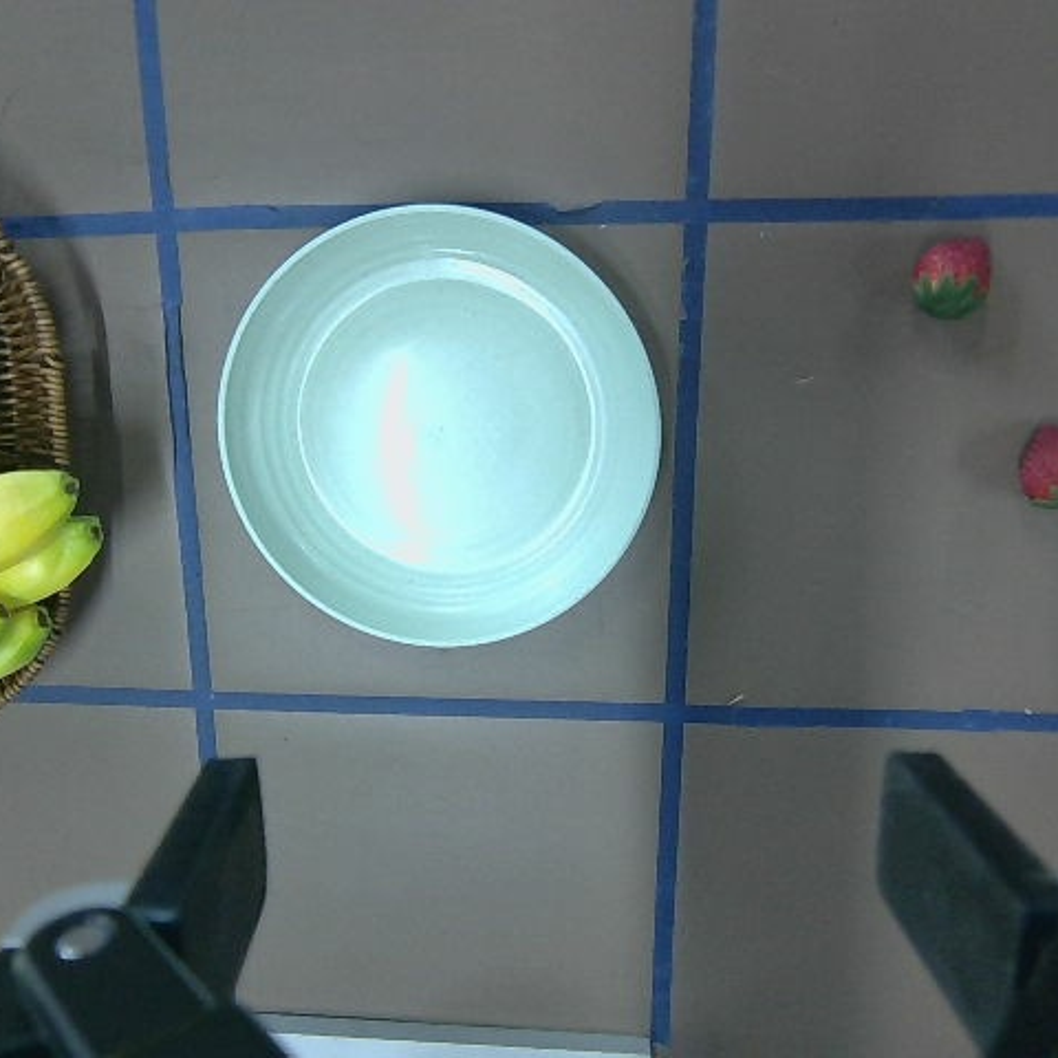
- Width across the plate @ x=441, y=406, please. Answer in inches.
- ~7.8 in.
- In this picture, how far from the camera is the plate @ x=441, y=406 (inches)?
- ~18.7 in.
